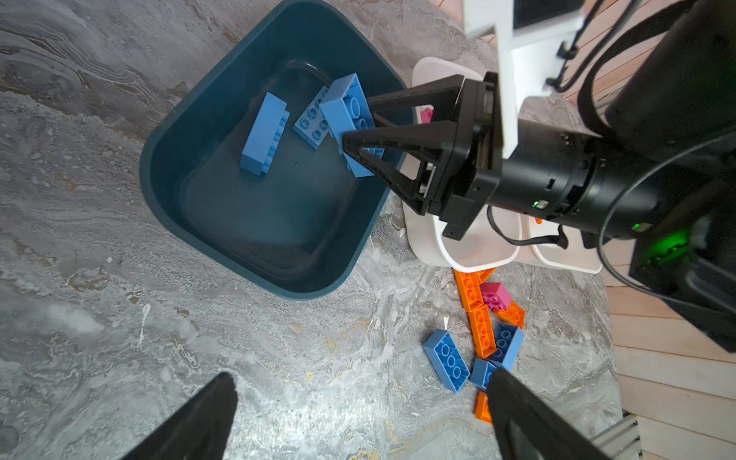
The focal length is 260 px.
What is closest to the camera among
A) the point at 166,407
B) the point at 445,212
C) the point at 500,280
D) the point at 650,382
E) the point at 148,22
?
the point at 445,212

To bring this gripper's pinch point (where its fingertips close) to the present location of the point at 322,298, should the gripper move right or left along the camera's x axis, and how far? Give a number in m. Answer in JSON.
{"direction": "left", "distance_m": 0.039}

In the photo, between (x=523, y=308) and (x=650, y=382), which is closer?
(x=523, y=308)

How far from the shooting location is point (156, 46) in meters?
0.228

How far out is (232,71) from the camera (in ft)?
0.656

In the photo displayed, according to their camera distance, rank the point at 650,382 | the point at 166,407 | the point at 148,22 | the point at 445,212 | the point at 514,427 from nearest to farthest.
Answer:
the point at 514,427 < the point at 445,212 < the point at 166,407 < the point at 148,22 < the point at 650,382

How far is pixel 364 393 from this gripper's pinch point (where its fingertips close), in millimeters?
216

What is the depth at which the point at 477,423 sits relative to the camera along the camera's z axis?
355mm

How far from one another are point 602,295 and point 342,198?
687 millimetres

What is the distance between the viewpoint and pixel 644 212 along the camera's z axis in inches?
6.14

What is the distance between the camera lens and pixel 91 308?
187 millimetres

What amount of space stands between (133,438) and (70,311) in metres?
0.098

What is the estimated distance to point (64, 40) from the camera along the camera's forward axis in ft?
0.655

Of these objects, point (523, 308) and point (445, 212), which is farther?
point (523, 308)

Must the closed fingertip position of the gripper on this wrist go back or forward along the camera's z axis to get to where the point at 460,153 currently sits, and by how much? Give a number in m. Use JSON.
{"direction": "forward", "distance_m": 0.053}

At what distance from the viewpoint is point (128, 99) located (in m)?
0.214

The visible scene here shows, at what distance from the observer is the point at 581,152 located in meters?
0.157

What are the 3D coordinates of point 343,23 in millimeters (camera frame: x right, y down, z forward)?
(-16, -196, 253)

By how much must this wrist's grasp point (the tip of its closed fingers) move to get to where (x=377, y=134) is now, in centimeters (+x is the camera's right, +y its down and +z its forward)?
(1.2, -11.5, 7.8)

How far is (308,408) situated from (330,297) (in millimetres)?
100

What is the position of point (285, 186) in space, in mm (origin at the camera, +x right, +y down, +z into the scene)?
(-77, -49, 264)

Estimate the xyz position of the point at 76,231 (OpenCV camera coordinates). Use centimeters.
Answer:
(-20.8, -0.4, 18.9)

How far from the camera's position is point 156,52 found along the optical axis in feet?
0.748

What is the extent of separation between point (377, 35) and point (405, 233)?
0.263 meters

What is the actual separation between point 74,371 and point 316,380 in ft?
0.593

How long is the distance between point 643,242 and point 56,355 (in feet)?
1.283

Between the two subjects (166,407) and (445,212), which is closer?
(445,212)
